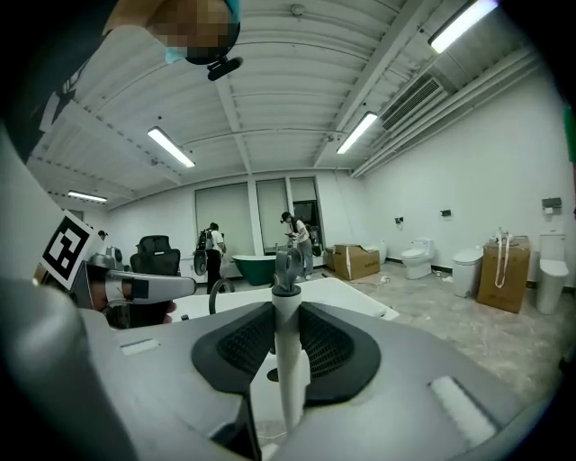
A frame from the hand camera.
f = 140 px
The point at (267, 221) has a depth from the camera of 3.45 meters.
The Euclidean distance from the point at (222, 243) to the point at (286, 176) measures 2.26 meters.
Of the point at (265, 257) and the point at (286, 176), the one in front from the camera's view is the point at (265, 257).
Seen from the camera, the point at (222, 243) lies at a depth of 2.53 meters.
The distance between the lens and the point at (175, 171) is 2.46 meters.
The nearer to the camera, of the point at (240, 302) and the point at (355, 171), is the point at (240, 302).
